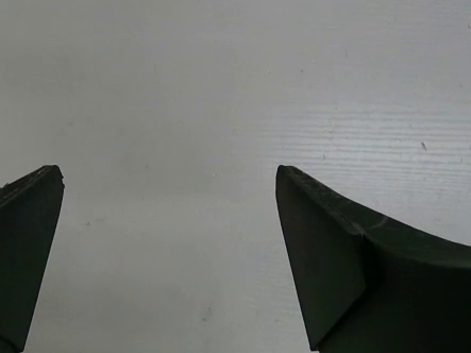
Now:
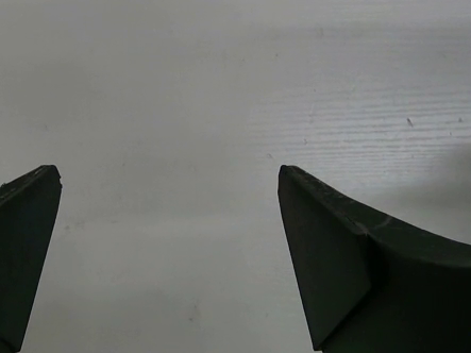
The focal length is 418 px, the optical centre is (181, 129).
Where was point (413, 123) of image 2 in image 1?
[426, 147]
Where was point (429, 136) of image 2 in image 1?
[441, 161]
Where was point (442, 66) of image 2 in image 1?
[458, 95]
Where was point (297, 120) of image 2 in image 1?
[317, 136]
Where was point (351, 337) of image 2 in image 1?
on the gripper
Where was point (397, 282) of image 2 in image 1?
on the gripper
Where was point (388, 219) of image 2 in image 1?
on the gripper
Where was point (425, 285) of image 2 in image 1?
on the gripper
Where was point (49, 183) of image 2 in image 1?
on the gripper
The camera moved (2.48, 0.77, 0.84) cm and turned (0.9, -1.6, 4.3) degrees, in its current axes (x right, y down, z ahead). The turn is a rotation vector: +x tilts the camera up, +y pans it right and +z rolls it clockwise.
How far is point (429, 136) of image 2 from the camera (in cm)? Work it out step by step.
In image 1: (441, 161)
Lens distortion: small
With the camera's turn undone = (441, 161) rotated by (-0.9, 1.6, -4.3) degrees = (460, 148)
Shift in x = 460 - 429 = 31 px
Pixels from centre = 460 - 181 = 279 px
Depth = (focal length * move right - pixels from centre * move ahead) / shift = (418 * 2.48 - 279 * 0.84) / 31 = (1036.64 - 234.36) / 31 = 802.28 / 31 = 25.9 cm
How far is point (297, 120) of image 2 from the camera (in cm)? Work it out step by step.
In image 1: (317, 136)
Lens distortion: small
With the camera's turn undone = (317, 136) rotated by (-0.9, 1.6, -4.3) degrees = (330, 132)
Shift in x = 330 - 297 = 33 px
Pixels from centre = 330 - 181 = 149 px
Depth = (focal length * move right - pixels from centre * move ahead) / shift = (418 * 2.48 - 149 * 0.84) / 33 = (1036.64 - 125.16) / 33 = 911.48 / 33 = 27.6 cm
